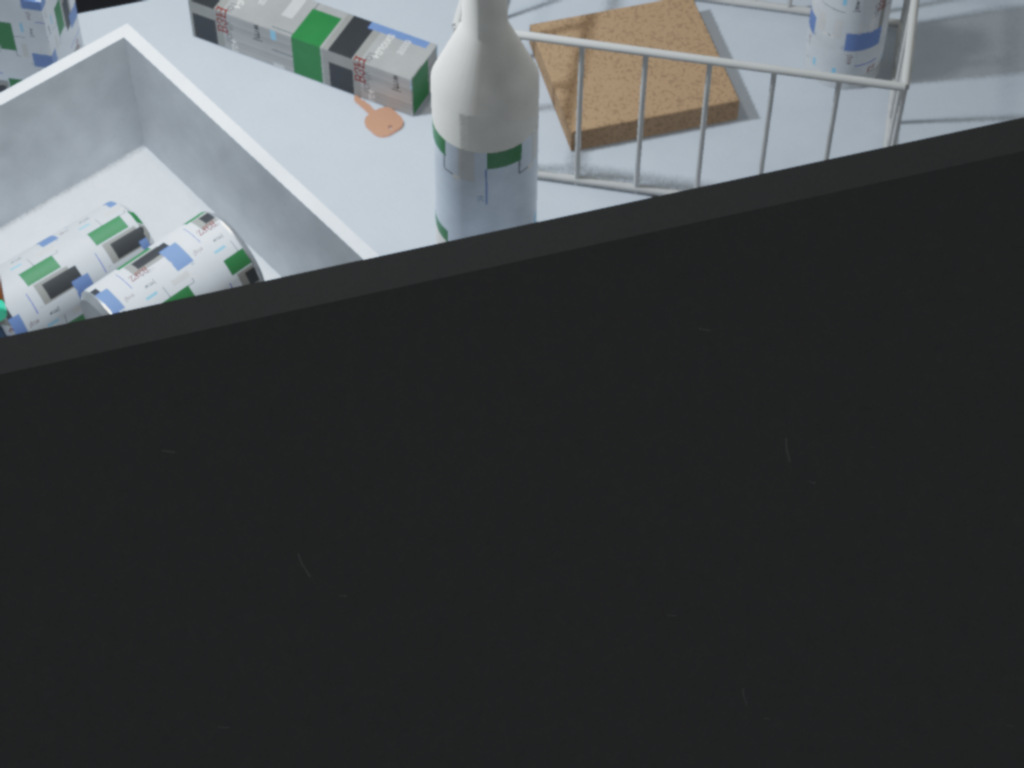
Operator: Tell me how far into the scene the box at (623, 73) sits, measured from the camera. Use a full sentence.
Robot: The distance between the camera and the box at (623, 73) comes out to 181 centimeters.
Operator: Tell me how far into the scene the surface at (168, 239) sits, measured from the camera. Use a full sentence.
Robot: The distance between the camera and the surface at (168, 239) comes out to 156 centimeters.
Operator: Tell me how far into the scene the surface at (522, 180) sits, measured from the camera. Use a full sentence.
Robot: The distance between the camera and the surface at (522, 180) comes out to 163 centimeters.
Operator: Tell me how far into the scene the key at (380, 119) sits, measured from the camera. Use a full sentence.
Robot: The distance between the camera and the key at (380, 119) comes out to 181 centimeters.
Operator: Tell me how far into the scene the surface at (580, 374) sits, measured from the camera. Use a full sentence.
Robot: The distance between the camera and the surface at (580, 374) comes out to 109 centimeters.
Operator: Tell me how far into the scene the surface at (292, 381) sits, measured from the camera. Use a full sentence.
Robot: The distance between the camera and the surface at (292, 381) comes out to 103 centimeters.
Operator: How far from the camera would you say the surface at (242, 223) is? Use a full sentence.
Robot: The surface at (242, 223) appears at a camera distance of 171 centimeters.
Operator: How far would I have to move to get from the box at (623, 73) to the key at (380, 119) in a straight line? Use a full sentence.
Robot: From the box at (623, 73) to the key at (380, 119) it is 20 centimeters.
